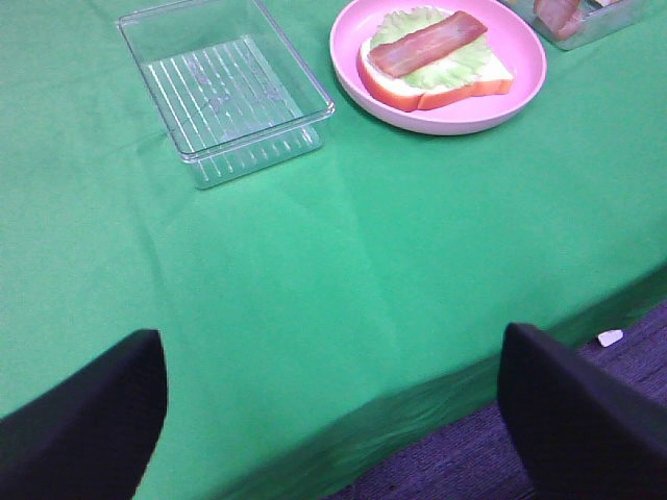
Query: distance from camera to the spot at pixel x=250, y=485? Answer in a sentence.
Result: The range from the camera to the spot at pixel x=250, y=485 is 33.1 centimeters.
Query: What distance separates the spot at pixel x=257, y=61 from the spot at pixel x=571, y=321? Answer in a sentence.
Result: The real-world distance between the spot at pixel x=257, y=61 and the spot at pixel x=571, y=321 is approximately 37.4 centimeters.
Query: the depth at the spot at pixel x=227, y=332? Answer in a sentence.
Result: In this image, the depth of the spot at pixel x=227, y=332 is roughly 36.6 centimeters.
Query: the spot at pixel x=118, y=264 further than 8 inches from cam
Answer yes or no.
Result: yes
